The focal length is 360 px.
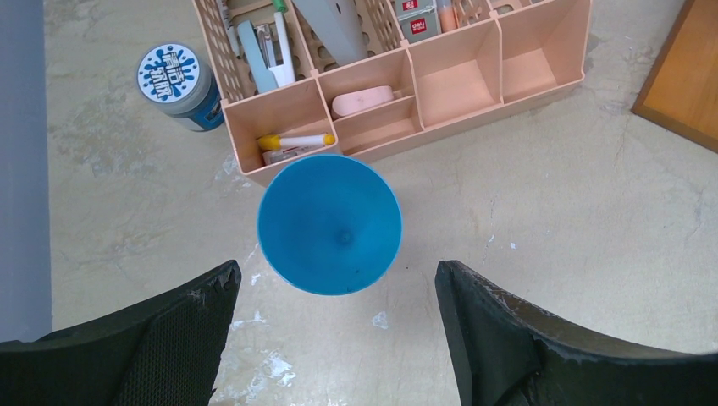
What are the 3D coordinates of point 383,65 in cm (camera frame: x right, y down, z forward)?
(1.7, -12.4, 31.9)

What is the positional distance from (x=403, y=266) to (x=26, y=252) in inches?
15.52

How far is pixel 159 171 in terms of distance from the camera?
15.43 inches

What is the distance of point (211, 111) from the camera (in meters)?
0.365

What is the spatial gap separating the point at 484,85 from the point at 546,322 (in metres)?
0.321

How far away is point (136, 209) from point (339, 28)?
0.286 metres

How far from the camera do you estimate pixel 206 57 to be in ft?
1.336

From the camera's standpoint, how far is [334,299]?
364 millimetres

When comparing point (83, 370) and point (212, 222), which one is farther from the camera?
point (212, 222)

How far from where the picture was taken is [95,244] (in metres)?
0.384

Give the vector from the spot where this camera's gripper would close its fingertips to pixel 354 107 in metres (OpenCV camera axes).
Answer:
(-0.002, -0.117, 0.190)

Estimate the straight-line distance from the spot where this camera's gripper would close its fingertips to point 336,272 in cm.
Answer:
11.5

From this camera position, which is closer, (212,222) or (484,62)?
(484,62)

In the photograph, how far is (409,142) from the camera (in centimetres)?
35.9

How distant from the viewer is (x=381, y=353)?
1.166ft

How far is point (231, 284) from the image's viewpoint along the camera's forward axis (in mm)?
137

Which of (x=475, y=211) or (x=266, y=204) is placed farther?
(x=475, y=211)

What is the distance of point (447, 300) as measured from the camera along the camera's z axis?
143 millimetres

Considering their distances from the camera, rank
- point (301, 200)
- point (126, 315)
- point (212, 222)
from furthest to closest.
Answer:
point (212, 222) > point (301, 200) > point (126, 315)

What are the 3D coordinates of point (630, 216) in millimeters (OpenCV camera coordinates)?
(268, 11, 363)

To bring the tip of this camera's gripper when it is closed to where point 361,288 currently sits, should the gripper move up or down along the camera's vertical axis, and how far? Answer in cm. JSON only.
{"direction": "down", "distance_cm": 2.0}

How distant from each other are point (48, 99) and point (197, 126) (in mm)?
194

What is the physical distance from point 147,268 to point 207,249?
6.6cm

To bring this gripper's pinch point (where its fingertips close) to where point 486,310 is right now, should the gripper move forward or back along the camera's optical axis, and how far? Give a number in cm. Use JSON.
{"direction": "back", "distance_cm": 4.3}

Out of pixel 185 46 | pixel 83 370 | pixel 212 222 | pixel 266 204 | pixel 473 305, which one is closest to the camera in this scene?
pixel 83 370

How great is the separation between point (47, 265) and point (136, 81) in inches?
8.68

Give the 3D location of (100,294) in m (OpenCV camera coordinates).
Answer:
(-0.276, 0.092, 0.376)
